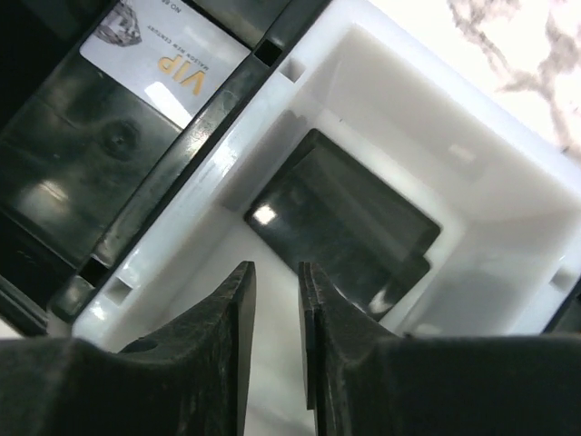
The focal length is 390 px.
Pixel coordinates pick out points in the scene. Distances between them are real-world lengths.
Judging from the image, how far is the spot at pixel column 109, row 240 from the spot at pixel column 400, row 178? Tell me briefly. Around 5.5 inches, point to point.
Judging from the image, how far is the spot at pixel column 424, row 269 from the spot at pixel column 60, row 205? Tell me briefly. Around 7.4 inches, point to point.
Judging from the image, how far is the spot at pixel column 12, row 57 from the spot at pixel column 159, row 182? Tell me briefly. Around 4.6 inches, point to point.
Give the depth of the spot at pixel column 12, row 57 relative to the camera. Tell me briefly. 7.0 inches or so.
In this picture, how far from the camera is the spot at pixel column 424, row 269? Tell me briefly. 7.8 inches or so.
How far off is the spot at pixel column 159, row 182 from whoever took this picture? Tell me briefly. Around 4.9 inches.
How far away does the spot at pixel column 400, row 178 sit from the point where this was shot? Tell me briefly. I'd say 7.9 inches.
